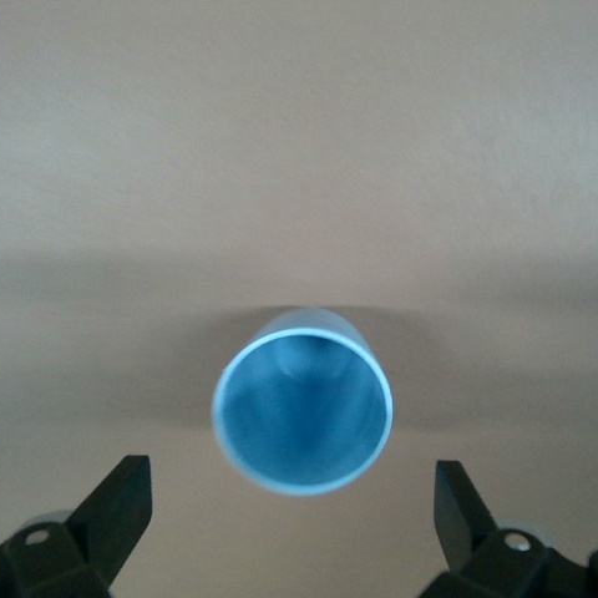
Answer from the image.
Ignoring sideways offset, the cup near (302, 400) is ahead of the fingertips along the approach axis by 13 centimeters.
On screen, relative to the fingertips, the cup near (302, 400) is higher.
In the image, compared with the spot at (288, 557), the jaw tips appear higher.
